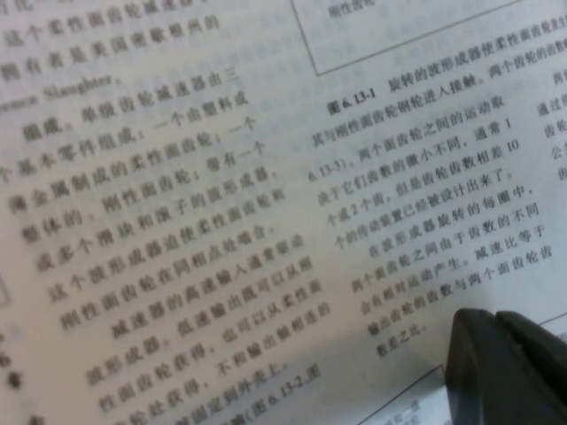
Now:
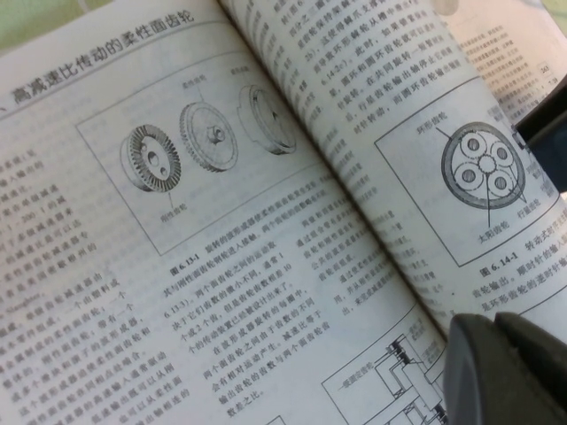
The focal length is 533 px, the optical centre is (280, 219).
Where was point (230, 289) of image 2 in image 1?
[412, 159]
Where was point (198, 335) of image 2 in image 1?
[351, 221]
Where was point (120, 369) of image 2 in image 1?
[232, 249]
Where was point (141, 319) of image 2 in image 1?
[273, 172]
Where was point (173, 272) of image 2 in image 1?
[331, 108]
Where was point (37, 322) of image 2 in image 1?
[104, 132]
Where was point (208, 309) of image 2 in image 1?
[373, 184]
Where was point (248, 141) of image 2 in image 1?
out of view
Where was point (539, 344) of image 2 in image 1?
on the gripper
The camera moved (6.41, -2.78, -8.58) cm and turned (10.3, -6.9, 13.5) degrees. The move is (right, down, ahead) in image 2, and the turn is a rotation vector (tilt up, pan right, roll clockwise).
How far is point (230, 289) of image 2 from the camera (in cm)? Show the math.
Match in image 1: (412, 159)
Lens distortion: small
Corrected for the turn = (412, 159) rotated by (-10.3, 6.9, -13.5) degrees = (473, 216)
Disparity in x = 473 - 230 = 243 px
Pixels from centre = 473 - 280 = 193 px
Depth = (focal length * move right - pixels from centre * move ahead) / disparity = (533 * 6.41 - 193 * (-8.58)) / 243 = (3416.53 - (-1655.94)) / 243 = 5072.47 / 243 = 20.9 cm
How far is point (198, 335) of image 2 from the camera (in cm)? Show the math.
Match in image 1: (351, 221)
Lens distortion: small
Corrected for the turn = (351, 221) rotated by (-10.3, 6.9, -13.5) degrees = (429, 293)
Disparity in x = 429 - 198 = 231 px
Pixels from centre = 429 - 280 = 149 px
Depth = (focal length * move right - pixels from centre * move ahead) / disparity = (533 * 6.41 - 149 * (-8.58)) / 231 = (3416.53 - (-1278.42)) / 231 = 4694.95 / 231 = 20.3 cm
